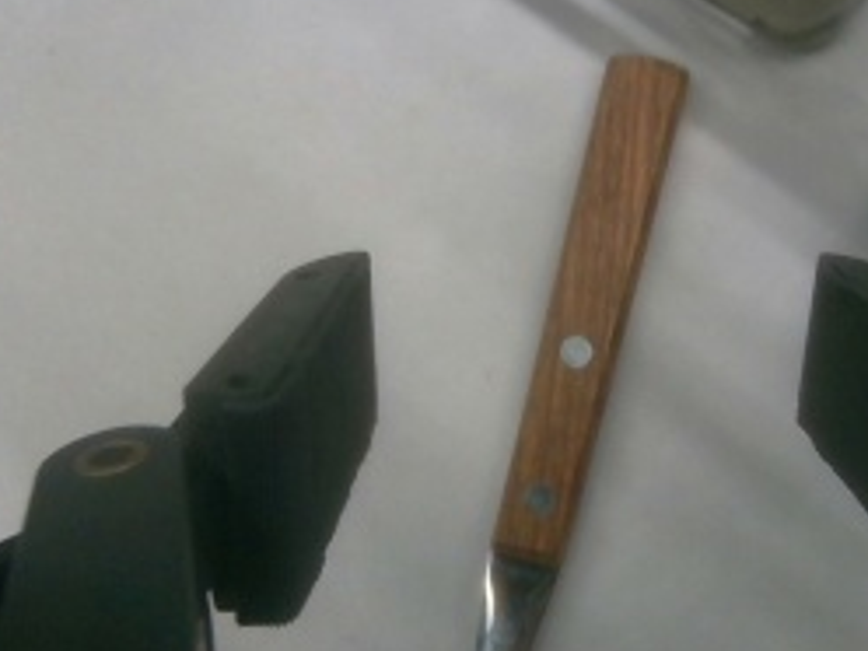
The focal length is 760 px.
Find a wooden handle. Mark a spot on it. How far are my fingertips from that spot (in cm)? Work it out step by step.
Where the fingertips would meet: at (580, 310), depth ≈ 11.2 cm
Wooden handle: at (642, 96), depth ≈ 14.9 cm
Forward = object depth − fingertip depth = 14.9 − 11.2 = 3.7 cm
Right of the fingertips ≈ 1.5 cm
Down from the fingertips ≈ -3.9 cm
Total distance = √(forward² + right² + down²) = √(3.7² + 1.5² + (-3.9)²) = 5.6 cm
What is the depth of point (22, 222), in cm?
17.3
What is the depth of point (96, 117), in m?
0.177
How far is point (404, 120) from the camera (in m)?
0.167
